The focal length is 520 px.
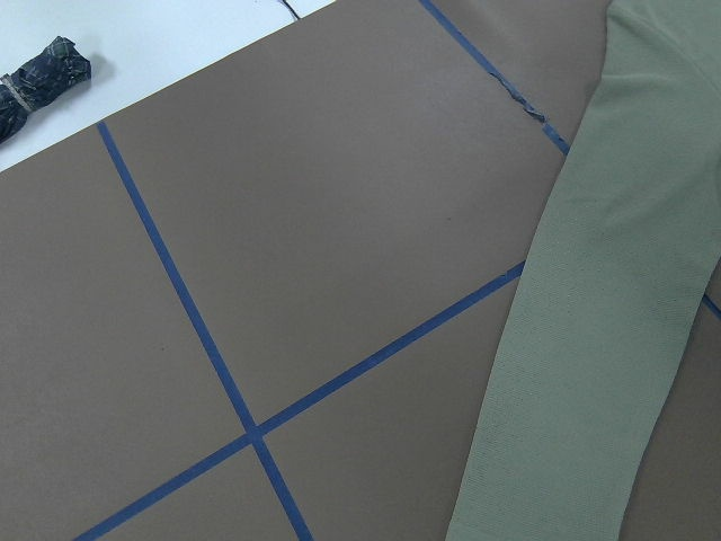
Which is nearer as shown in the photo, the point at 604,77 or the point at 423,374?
the point at 423,374

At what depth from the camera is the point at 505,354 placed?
459 mm

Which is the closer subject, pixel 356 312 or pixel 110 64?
pixel 356 312

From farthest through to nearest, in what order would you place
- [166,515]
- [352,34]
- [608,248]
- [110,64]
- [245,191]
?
[110,64] → [352,34] → [245,191] → [608,248] → [166,515]

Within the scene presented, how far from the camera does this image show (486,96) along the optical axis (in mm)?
566

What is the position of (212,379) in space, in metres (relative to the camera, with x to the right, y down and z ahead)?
(-0.134, 0.095, 0.471)

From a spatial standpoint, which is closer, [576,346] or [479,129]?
[576,346]

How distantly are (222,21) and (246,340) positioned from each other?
0.538 meters

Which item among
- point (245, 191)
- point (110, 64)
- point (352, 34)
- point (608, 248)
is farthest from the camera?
point (110, 64)

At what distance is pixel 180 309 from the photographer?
1.636ft

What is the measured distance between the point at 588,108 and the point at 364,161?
9.51 inches

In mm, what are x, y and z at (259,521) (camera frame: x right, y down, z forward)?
(-82, 200, 423)

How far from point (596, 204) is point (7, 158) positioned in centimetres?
74.2

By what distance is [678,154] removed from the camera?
519 mm

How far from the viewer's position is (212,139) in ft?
1.873

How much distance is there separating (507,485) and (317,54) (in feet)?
1.613

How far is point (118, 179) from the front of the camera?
0.560 metres

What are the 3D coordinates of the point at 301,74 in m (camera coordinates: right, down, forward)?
(-0.068, -0.226, 0.596)

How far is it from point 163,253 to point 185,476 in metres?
0.213

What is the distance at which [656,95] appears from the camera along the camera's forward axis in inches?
21.55

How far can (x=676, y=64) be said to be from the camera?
560mm

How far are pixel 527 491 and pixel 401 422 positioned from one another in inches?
4.44

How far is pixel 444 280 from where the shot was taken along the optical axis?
0.490 meters
